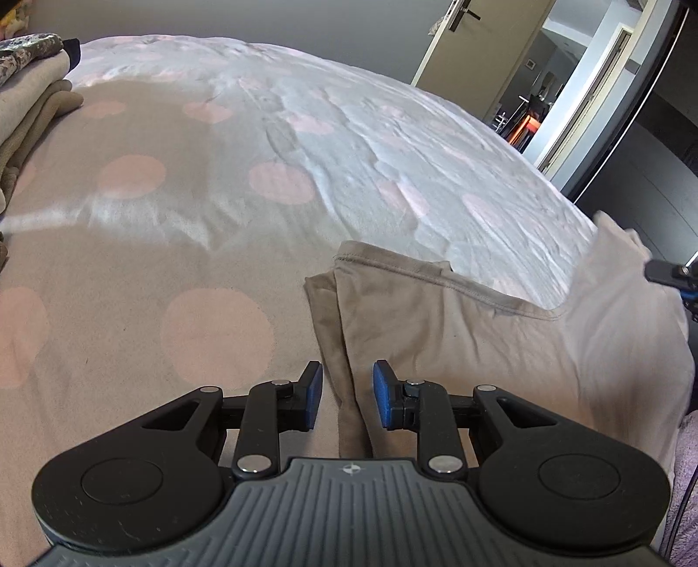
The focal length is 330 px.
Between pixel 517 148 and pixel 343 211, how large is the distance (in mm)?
3559

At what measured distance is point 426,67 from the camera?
1532 mm

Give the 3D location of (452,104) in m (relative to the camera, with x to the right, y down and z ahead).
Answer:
(0.395, -0.740, 1.081)

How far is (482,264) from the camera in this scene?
344mm

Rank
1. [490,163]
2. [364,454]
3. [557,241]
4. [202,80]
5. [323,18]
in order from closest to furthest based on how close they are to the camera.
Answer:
[364,454], [202,80], [557,241], [490,163], [323,18]

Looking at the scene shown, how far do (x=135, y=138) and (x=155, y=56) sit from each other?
17.86 inches

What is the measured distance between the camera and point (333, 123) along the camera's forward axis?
1.501 feet

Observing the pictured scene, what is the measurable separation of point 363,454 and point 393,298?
0.117 metres

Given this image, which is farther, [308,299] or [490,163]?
[490,163]

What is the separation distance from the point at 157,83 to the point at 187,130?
0.206 m

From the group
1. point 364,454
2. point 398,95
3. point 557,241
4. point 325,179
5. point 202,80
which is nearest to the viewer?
point 364,454

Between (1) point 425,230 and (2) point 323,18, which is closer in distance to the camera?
(1) point 425,230

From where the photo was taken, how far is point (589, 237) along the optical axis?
0.673 metres

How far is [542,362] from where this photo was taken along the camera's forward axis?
9.98 inches

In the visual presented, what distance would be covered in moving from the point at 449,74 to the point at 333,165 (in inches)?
72.59

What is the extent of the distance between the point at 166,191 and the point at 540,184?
0.889 meters

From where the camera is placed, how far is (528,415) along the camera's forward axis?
0.077 m

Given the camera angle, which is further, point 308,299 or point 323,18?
point 323,18

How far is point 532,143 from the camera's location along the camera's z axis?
268.4 centimetres

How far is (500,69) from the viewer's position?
169.2cm

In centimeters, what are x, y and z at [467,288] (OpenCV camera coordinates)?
(10.3, -0.4, 27.5)

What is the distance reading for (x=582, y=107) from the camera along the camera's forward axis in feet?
6.824

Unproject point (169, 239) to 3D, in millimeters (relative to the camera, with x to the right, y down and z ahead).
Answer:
(-133, -39, 209)
